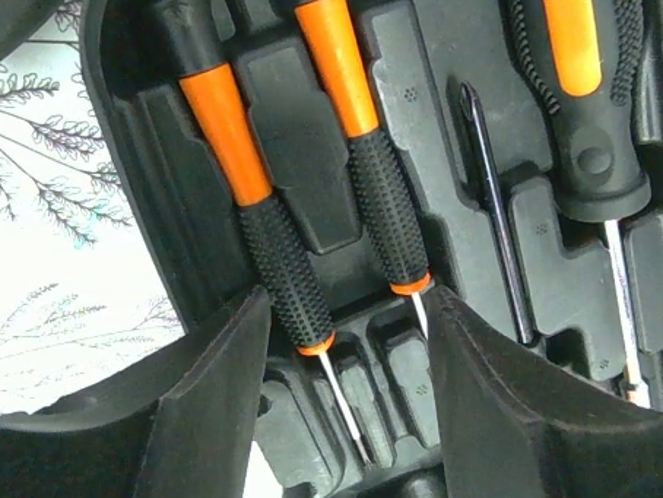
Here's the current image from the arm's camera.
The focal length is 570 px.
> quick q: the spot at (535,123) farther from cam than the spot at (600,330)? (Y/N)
N
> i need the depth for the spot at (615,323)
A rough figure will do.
about 175 millimetres
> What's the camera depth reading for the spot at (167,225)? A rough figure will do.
about 126 millimetres
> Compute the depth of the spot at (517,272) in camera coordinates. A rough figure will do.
about 160 millimetres
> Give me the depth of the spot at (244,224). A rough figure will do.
about 136 millimetres
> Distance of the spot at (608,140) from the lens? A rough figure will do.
about 146 millimetres
